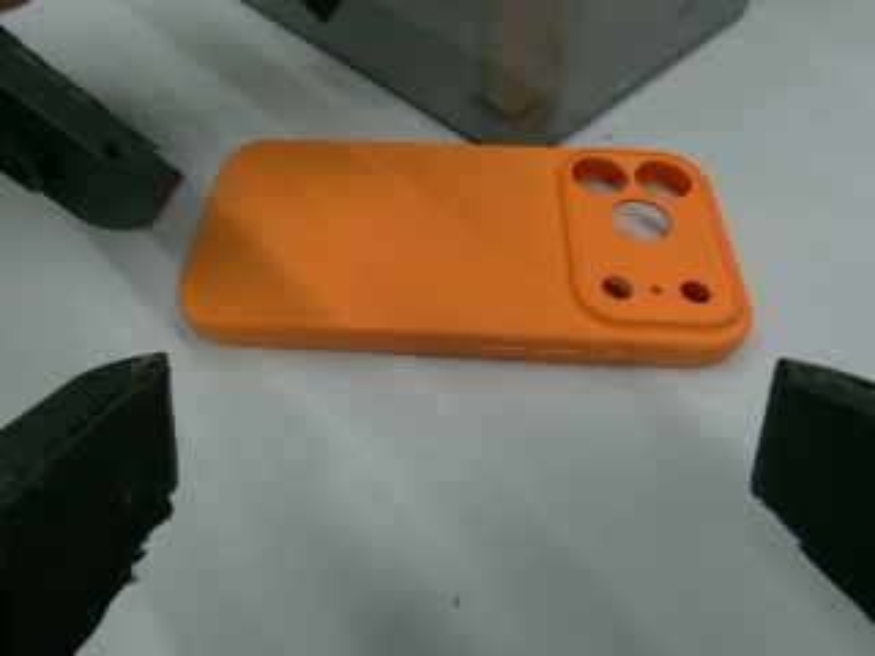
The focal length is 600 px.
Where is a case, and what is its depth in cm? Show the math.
Position in the image: (427, 258)
Opposite edges: (194, 238), (732, 261)
Size in pixels = √((732 − 194)² + (261 − 238)²) = 538 px
Physical size ≈ 14.8 cm
Depth = focal length × physical size ÷ size in pixels = 600 × 14.8 ÷ 538 = 16.5 cm
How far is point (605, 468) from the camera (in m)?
0.139
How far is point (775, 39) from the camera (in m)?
0.241
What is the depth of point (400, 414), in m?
0.148
